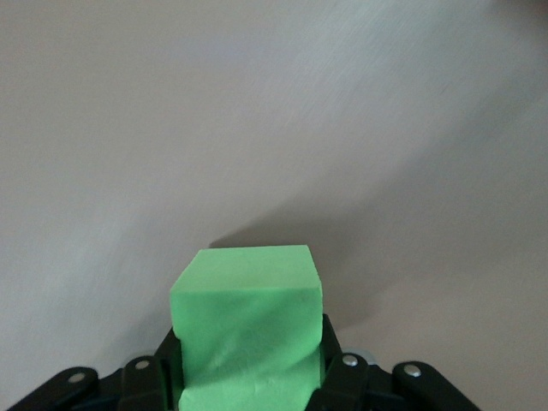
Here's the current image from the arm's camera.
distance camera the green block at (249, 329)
12.1cm
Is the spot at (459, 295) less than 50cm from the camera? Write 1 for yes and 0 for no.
1
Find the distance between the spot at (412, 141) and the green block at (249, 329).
12.7cm
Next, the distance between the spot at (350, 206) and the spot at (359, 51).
8.1cm
